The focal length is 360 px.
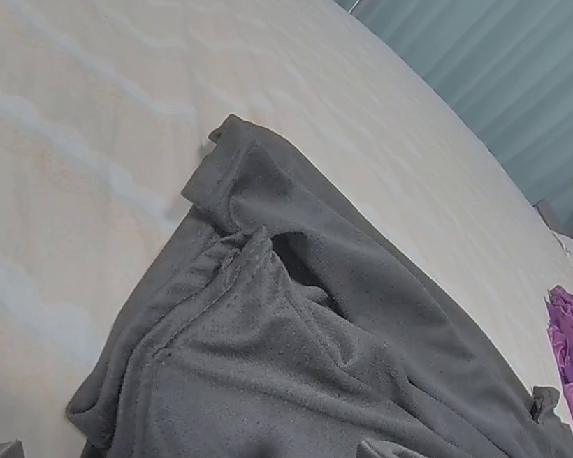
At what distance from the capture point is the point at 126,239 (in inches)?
5.73

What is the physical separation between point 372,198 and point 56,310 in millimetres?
277

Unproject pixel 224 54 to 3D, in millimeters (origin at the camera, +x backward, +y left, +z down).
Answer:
(-326, 51, -165)

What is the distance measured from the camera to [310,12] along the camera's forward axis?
726 millimetres

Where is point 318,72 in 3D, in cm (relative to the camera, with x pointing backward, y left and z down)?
(-46.5, -4.7, -20.1)

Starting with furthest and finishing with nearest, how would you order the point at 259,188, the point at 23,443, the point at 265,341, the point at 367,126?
the point at 367,126 → the point at 259,188 → the point at 265,341 → the point at 23,443

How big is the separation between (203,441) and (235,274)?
0.07m

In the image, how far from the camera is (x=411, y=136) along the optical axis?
22.19 inches

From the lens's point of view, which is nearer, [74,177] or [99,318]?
[99,318]

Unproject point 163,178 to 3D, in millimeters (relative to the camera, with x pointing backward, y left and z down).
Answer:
(-182, 63, -27)

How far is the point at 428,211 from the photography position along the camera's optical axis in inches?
16.34

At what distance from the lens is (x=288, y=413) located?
0.14m

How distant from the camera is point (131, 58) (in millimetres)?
230

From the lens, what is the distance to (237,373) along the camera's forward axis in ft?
0.42

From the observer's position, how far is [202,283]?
149 mm

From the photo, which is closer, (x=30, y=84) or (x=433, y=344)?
(x=30, y=84)

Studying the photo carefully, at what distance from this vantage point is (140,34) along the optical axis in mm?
257

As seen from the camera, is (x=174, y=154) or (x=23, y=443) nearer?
(x=23, y=443)

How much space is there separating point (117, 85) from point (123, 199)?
0.308 ft

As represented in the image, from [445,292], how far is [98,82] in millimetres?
307

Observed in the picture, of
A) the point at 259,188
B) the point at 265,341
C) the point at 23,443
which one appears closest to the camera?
the point at 23,443

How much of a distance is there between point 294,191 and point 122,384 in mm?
134

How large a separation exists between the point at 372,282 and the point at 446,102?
5.399 ft
